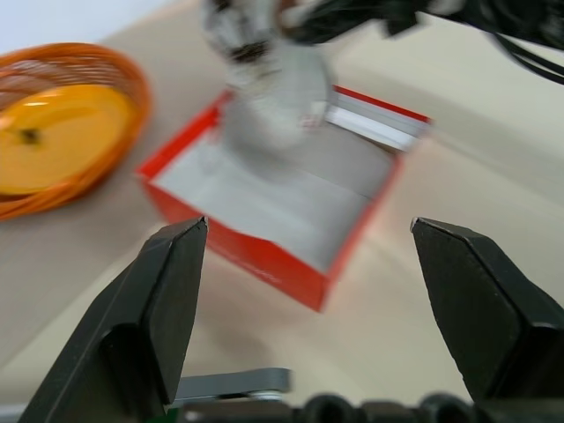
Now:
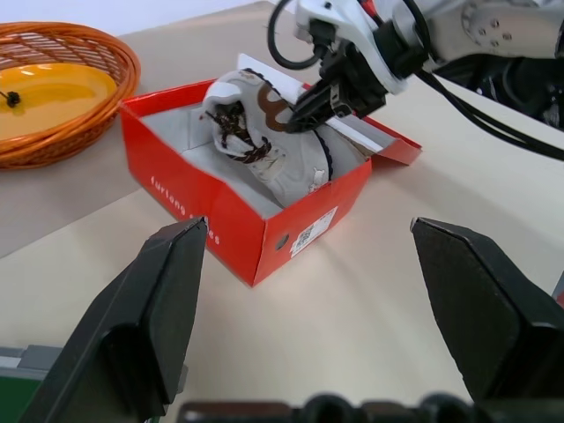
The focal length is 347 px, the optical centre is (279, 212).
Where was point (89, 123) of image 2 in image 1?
[118, 155]
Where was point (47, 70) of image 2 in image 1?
[50, 98]
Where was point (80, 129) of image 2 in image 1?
[111, 163]
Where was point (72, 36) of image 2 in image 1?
[68, 56]
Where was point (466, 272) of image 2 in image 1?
on the gripper
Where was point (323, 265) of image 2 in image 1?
[374, 258]
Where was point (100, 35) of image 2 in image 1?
[96, 51]
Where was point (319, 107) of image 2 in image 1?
moved
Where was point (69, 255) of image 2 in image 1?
hidden
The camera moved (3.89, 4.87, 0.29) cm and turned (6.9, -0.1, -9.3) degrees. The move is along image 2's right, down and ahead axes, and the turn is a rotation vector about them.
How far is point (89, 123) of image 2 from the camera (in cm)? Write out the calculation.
In image 1: (118, 155)
Lens distortion: small
With the camera's turn undone = (118, 155) rotated by (-6.9, 0.1, 9.3) degrees = (129, 172)
Shift in y = 172 - 123 = 49 px
Pixels from centre = 172 - 212 = -40 px
Depth = (focal length × move down - pixels from centre × move ahead) / shift = (347 × 4.87 - (-40) × 0.29) / 49 = (1689.89 - (-11.6)) / 49 = 1701.49 / 49 = 34.7 cm
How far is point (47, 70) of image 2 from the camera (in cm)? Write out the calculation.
In image 1: (50, 98)
Lens distortion: small
With the camera's turn undone = (50, 98) rotated by (-6.9, 0.1, 9.3) degrees = (77, 109)
Shift in y = 109 - 70 = 39 px
Pixels from centre = 109 - 212 = -103 px
Depth = (focal length × move down - pixels from centre × move ahead) / shift = (347 × 4.87 - (-103) × 0.29) / 39 = (1689.89 - (-29.87)) / 39 = 1719.76 / 39 = 44.1 cm
